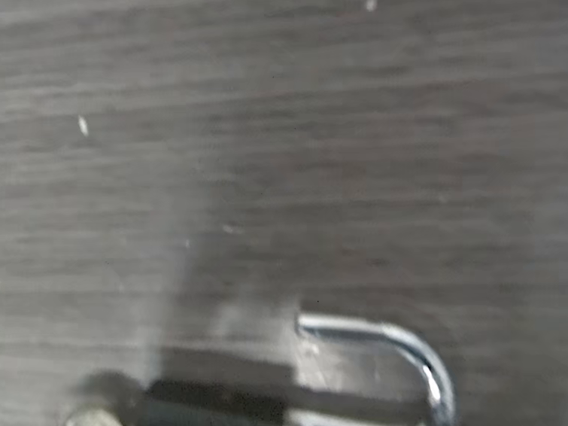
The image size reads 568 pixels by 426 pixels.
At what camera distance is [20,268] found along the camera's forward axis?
4.25 inches

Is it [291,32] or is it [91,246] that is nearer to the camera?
[291,32]

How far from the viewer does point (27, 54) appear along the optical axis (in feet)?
0.303

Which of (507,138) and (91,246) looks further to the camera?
(91,246)

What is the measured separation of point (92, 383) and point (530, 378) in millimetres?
89

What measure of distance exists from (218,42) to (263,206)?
1.10 inches

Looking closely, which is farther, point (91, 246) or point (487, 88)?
point (91, 246)

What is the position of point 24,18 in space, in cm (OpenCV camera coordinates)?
(-4.7, -3.3, 9.0)

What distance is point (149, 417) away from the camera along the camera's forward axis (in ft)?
0.340

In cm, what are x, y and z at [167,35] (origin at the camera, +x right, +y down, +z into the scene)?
(-2.0, -2.9, 8.6)

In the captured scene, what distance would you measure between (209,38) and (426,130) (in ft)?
0.128

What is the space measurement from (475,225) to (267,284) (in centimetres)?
3.8

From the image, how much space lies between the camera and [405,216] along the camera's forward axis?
87 mm

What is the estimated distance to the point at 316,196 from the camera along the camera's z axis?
0.089 metres

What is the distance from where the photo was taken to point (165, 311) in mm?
103

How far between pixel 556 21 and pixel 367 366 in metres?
0.063

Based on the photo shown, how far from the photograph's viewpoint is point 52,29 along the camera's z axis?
90 mm

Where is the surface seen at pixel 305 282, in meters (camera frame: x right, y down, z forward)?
(0.004, 0.012, 0.095)

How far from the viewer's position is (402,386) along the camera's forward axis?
0.318 feet

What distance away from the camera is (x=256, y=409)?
10.5 cm

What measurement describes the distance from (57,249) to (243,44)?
56 millimetres
